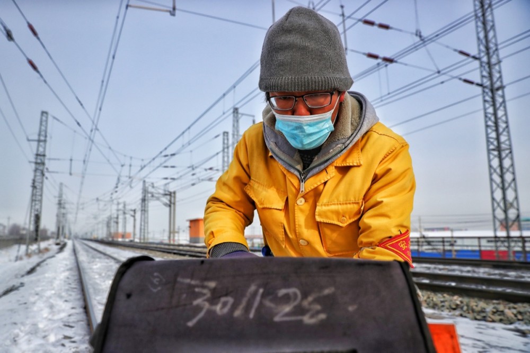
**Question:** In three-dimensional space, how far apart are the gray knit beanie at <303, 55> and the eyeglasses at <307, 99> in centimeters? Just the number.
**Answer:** 9.5

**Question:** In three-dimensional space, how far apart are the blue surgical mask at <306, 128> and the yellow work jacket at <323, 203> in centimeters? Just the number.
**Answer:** 18.4

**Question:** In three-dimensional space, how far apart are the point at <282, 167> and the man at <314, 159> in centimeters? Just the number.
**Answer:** 7.6

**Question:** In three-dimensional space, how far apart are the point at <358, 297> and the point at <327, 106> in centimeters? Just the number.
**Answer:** 52.4

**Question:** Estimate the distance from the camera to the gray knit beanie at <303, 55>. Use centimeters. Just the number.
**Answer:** 95.5

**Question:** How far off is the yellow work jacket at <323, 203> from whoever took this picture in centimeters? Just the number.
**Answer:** 94.0

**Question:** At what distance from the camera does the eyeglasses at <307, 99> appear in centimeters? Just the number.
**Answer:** 97.4

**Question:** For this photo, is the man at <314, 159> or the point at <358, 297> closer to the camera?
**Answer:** point at <358, 297>

